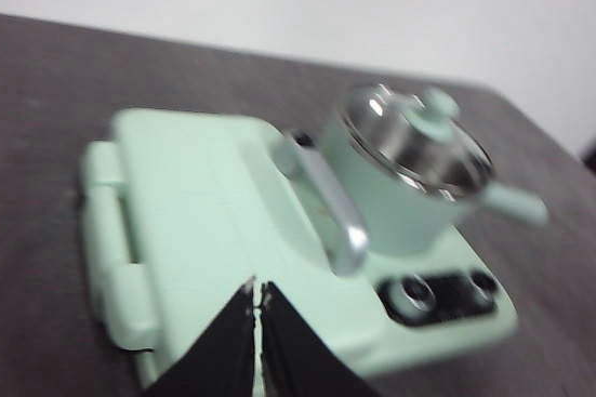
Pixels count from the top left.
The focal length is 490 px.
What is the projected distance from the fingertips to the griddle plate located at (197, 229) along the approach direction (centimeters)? Approx. 20.3 cm.
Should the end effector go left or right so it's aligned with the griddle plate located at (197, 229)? Should be left.
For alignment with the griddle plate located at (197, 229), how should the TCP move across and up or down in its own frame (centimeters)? Move 4.3 cm left and 8.4 cm down.
